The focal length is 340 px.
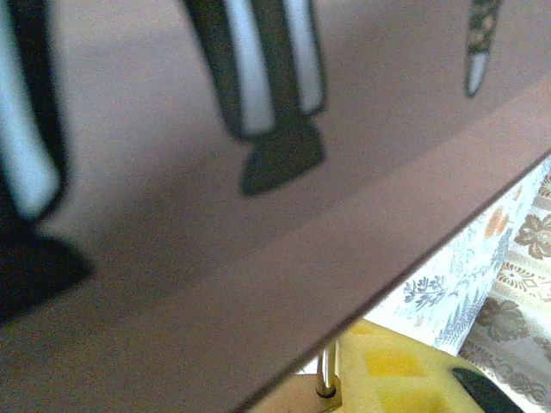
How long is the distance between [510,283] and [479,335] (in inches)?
3.74

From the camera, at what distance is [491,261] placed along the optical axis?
0.418 metres

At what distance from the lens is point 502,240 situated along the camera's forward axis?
417mm

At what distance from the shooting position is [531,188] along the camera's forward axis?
41.5 cm

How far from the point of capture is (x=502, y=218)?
0.380 meters

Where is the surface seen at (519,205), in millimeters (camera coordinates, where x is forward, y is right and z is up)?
(408, 296, 2)

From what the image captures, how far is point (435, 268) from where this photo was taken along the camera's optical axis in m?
0.295

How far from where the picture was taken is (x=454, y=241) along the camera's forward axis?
302mm

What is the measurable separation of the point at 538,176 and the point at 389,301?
30.8 centimetres

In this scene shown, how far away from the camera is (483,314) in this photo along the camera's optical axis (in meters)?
0.524

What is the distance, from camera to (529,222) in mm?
495

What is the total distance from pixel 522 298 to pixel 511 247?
77 millimetres

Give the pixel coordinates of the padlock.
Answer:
[325, 380]

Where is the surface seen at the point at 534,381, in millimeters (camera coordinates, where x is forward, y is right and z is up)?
(472, 363, -248)
